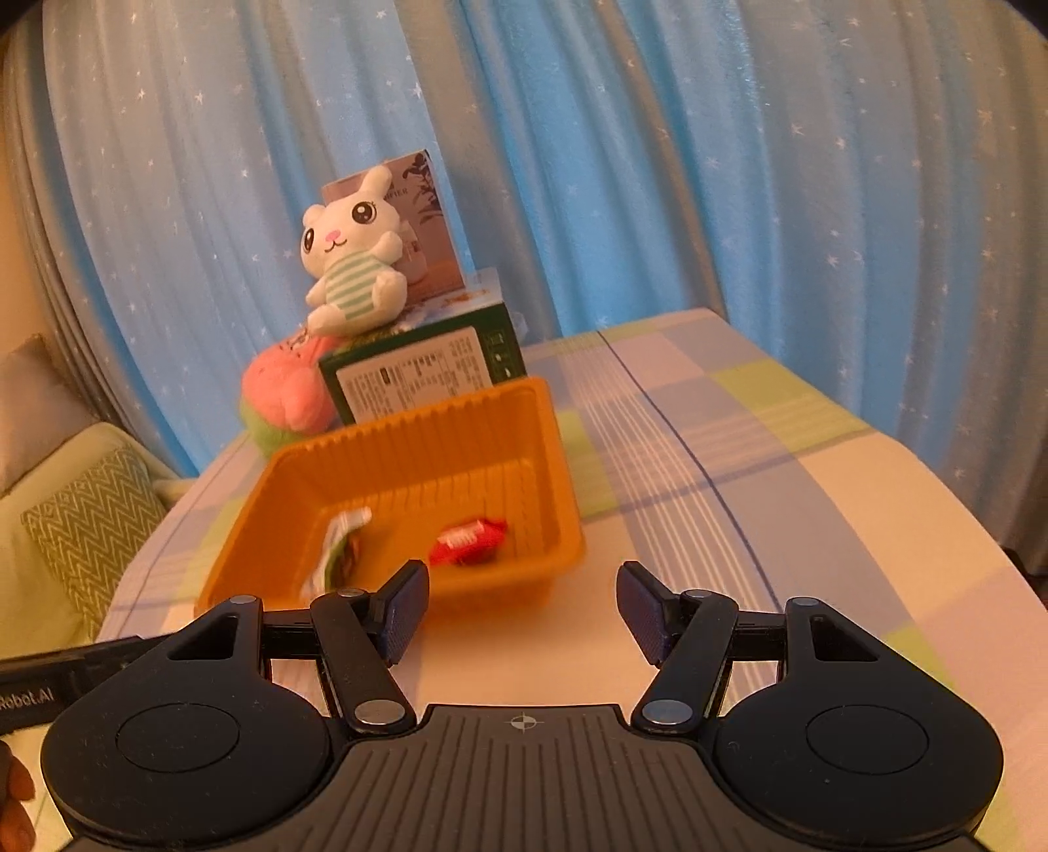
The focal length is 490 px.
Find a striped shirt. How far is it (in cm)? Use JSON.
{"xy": [351, 276], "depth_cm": 46.5}
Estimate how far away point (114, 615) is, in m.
0.390
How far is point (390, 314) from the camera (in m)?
0.486
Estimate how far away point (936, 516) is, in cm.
24.9
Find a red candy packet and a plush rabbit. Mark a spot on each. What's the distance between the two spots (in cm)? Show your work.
Red candy packet: pixel (471, 542), depth: about 32.0 cm
Plush rabbit: pixel (351, 240), depth: about 45.9 cm
Offset across the image: about 31.7 cm
Depth offset = 45.9 - 32.0 = 13.9 cm
Total distance = sqrt(offset across the image^2 + depth offset^2) = sqrt(31.7^2 + 13.9^2) = 34.6 cm
